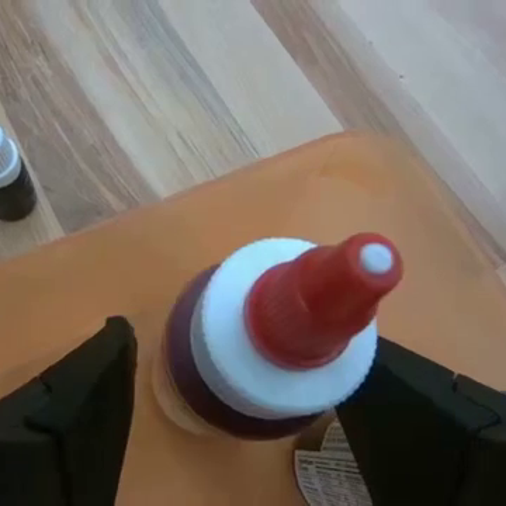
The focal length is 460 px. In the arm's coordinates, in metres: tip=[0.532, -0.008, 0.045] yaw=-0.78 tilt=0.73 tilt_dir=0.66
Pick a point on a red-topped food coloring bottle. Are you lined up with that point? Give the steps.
Red-topped food coloring bottle: at (277, 338)
Going straight down, the gripper lands at: (232, 334)
Offset right in the picture ~ -0.004 m
Offset up in the picture ~ -0.010 m
Picture right, in the arm's axes = (cos(yaw), sin(yaw)) = (cos(-0.78), sin(-0.78)) = (0.711, -0.703)
Picture up, in the arm's axes = (-sin(yaw), cos(yaw)) = (0.703, 0.711)
Move = offset right * picture right + offset up * picture up = -0.004 * (0.711, -0.703) + (-0.010) * (0.703, 0.711) = (-0.010, -0.004) m
New position = tip + move = (0.532, -0.008) + (-0.010, -0.004) = (0.522, -0.012) m
Length of the move = sqrt((-0.010)**2 + (-0.004)**2) = 0.011 m
Lined up (within 0.02 m)? 0.011 < 0.02, so yes
